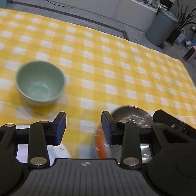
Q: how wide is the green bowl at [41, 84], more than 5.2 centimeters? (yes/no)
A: Yes.
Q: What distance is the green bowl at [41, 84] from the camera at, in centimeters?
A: Its depth is about 31.0 centimeters.
